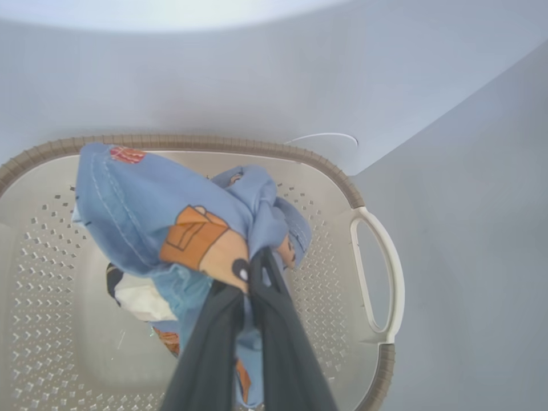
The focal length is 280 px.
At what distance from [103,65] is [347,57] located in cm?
13.3

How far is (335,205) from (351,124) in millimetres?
74

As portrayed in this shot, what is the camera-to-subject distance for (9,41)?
0.108 m

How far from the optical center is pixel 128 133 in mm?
188

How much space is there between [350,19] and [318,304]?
0.227 meters

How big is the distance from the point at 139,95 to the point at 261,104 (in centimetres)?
7.8

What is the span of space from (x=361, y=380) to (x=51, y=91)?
27.5 centimetres

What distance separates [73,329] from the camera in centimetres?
25.3

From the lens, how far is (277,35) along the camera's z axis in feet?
0.456

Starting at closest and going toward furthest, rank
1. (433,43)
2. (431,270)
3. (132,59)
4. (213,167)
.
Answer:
(132,59) < (433,43) < (213,167) < (431,270)

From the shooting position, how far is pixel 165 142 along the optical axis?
20.6 centimetres

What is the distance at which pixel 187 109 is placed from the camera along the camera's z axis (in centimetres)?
17.9

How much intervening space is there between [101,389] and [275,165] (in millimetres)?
257

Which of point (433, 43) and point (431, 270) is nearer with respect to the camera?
point (433, 43)

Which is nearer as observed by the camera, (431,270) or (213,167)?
(213,167)

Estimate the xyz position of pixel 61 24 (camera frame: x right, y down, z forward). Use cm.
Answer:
(-8.9, -7.6, 10.9)

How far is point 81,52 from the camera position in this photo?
122 millimetres

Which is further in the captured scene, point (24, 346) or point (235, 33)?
point (24, 346)

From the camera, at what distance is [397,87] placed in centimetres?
20.8

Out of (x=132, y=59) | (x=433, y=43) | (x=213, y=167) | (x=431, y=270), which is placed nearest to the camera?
(x=132, y=59)

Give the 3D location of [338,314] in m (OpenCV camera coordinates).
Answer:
(0.055, 0.094, 0.248)

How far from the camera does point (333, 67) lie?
171 mm

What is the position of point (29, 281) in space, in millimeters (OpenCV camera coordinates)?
(-200, 63, 217)
